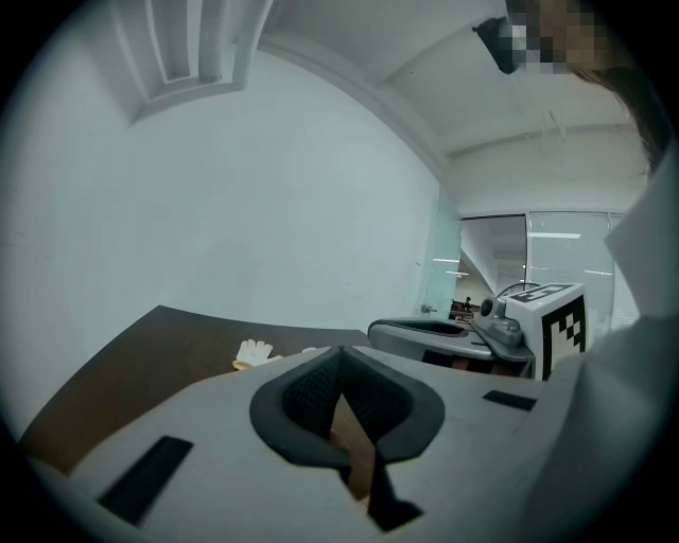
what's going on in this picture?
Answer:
it's a fisheye view of a white-walled room with a brown table holding a white glove, a grey device beside a white box with a black and white marker pattern, and a glass door behind.
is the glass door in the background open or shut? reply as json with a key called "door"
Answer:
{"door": "open"}
how far between the white glove at <253, 352> and the spot at pixel <264, 245>
Answer:
Around 0.53 m
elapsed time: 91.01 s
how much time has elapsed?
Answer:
91.01 s
Give the 3D distance separating the spot at pixel <259, 287> and the spot at pixel <326, 293>.
Answer:
Around 0.41 m
Find the distance between the white glove at <253, 352> and the camera.
Answer:
Around 0.50 m
